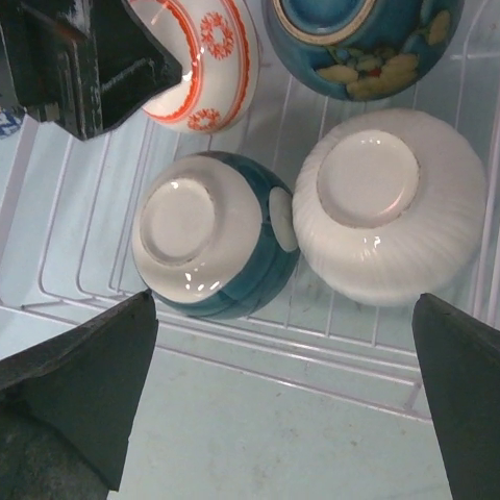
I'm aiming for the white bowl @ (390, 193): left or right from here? right
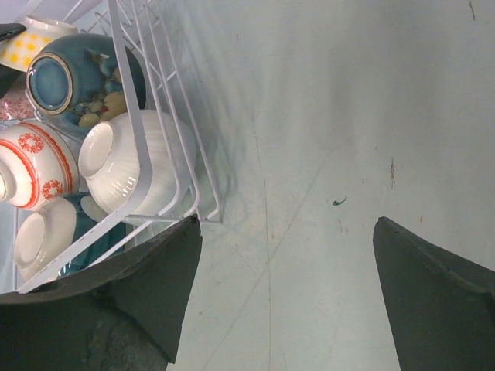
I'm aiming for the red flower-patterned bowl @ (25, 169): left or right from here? left
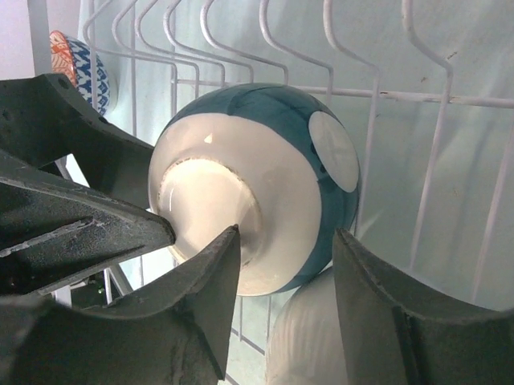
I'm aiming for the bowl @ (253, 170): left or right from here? left
